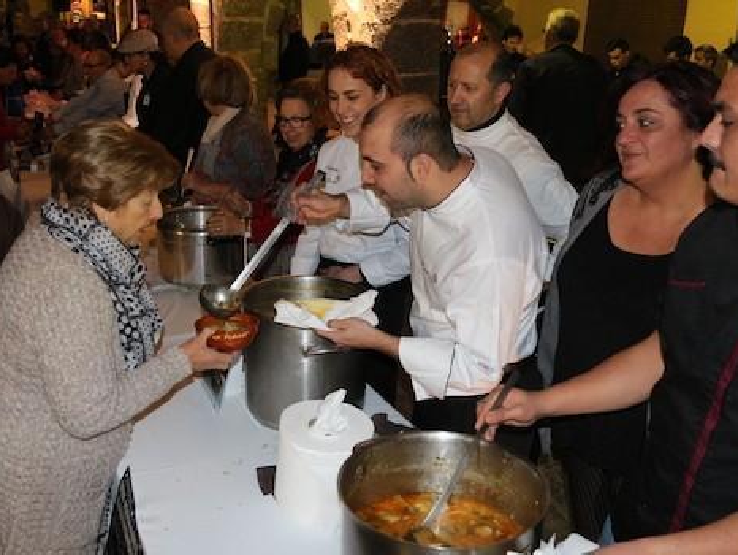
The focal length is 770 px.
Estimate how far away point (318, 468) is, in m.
1.59
